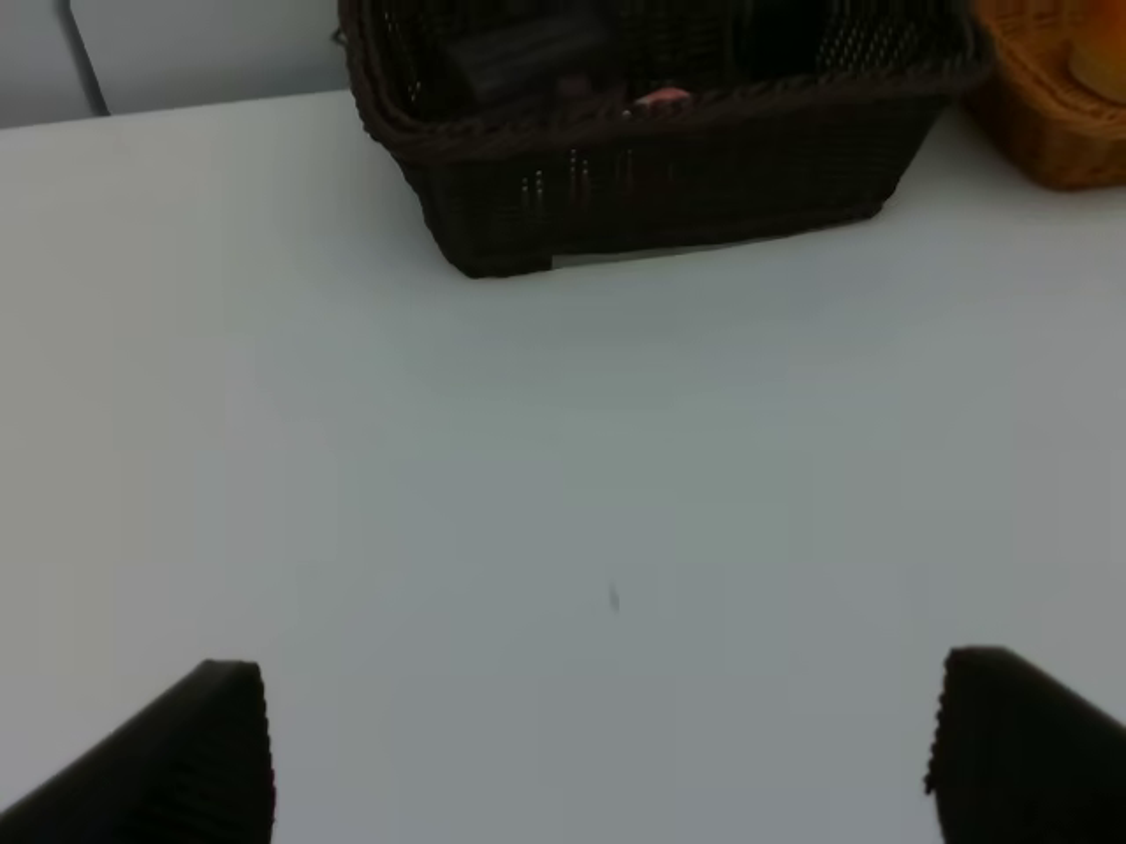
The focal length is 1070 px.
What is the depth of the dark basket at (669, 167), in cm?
51.5
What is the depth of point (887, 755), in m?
0.389
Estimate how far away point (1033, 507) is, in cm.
46.1
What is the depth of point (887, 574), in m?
0.439
